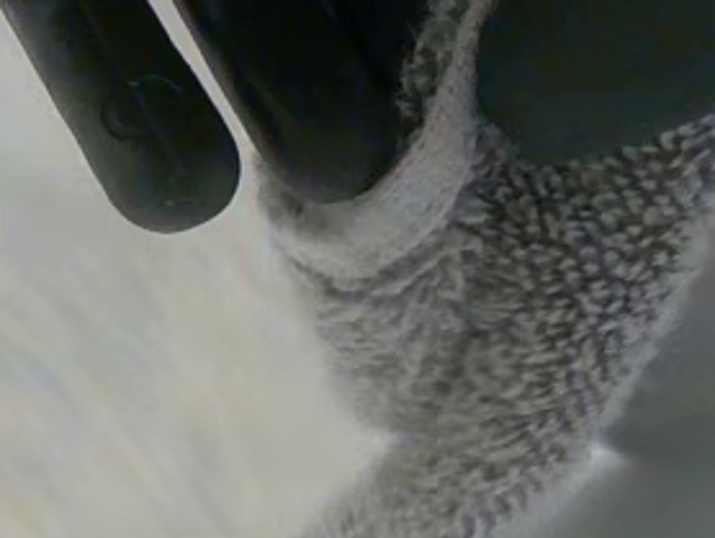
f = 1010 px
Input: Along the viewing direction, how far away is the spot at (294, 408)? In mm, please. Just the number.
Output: 662
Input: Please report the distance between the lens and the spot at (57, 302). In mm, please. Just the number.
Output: 622
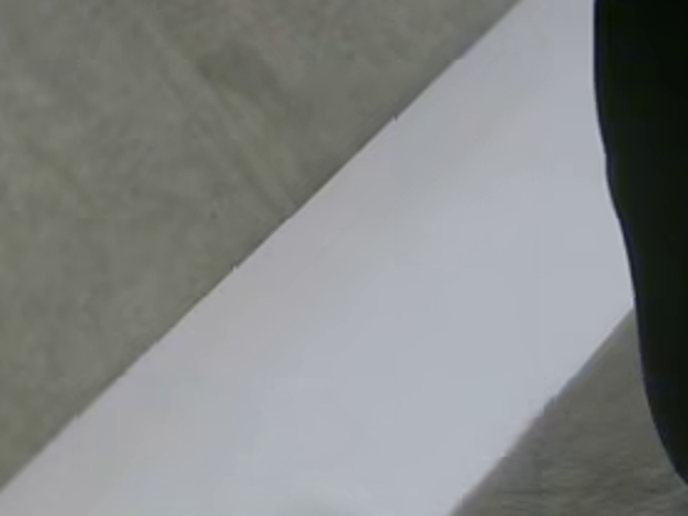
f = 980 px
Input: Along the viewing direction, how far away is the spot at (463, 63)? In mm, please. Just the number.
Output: 746
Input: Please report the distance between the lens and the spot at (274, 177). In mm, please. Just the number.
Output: 698
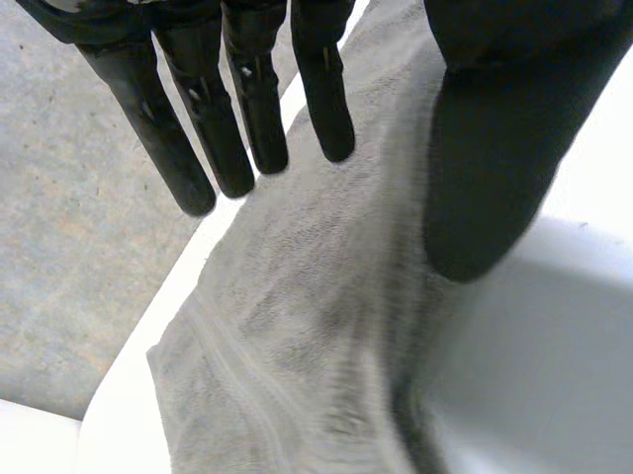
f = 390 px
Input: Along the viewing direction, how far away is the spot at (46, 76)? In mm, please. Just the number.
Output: 516
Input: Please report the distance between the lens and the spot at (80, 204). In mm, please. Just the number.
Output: 556
